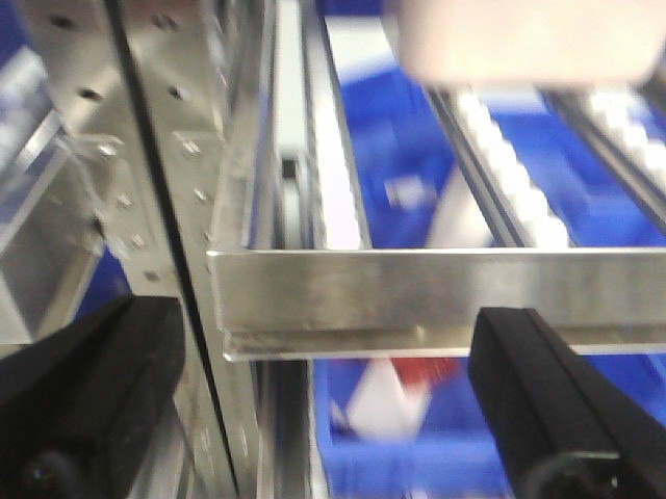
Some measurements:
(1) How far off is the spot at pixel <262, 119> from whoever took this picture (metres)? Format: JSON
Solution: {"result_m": 0.428}
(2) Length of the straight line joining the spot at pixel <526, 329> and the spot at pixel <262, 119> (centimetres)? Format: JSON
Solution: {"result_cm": 35.6}
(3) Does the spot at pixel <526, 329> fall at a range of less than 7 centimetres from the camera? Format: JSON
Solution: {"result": false}
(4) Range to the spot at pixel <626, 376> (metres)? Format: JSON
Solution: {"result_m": 0.749}
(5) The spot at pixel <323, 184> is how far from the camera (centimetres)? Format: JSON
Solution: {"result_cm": 38.3}
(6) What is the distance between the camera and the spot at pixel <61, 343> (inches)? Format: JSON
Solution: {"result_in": 3.5}
